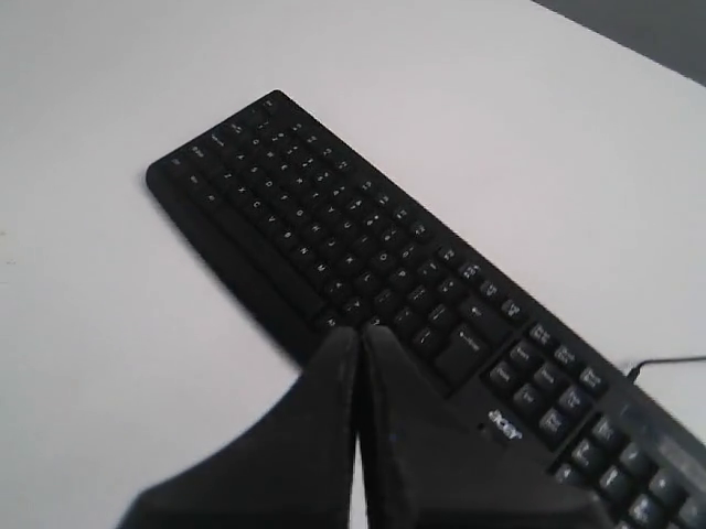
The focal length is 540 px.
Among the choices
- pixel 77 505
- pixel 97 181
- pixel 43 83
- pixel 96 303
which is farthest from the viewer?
pixel 43 83

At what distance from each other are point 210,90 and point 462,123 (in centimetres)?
23.6

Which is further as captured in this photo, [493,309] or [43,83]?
[43,83]

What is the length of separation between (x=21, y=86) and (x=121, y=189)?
0.171 metres

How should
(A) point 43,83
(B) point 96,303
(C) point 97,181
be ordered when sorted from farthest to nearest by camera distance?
(A) point 43,83, (C) point 97,181, (B) point 96,303

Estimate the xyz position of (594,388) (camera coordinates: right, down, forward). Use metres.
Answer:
(0.147, 0.089, 0.334)

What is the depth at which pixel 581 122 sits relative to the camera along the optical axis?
1.620ft

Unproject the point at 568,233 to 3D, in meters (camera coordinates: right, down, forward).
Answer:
(0.169, -0.008, 0.426)

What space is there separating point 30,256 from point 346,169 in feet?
0.809

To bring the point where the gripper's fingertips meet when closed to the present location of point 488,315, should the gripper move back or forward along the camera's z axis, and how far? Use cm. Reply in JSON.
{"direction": "forward", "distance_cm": 23.9}

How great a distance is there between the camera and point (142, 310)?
1.265 ft

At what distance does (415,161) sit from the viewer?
1.528 feet

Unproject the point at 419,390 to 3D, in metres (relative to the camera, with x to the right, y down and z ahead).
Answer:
(0.011, 0.023, 0.086)

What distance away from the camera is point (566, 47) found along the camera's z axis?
1.816 feet

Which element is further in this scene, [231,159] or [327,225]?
[231,159]

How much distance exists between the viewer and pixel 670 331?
382 millimetres

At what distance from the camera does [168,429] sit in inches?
13.41

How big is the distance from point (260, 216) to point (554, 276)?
223 mm

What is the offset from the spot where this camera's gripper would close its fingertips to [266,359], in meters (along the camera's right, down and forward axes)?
(-0.059, 0.045, 0.246)

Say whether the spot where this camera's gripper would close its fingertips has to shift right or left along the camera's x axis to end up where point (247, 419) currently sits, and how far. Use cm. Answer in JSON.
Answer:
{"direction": "left", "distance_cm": 6.7}

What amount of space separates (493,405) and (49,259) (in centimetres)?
33.1

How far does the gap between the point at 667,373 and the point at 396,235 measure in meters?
0.202

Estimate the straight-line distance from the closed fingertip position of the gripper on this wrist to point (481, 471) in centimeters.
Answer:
6.1

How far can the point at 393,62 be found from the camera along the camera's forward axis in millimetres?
538

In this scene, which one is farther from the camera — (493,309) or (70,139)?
(70,139)

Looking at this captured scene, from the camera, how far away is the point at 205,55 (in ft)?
1.770

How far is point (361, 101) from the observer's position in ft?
1.658
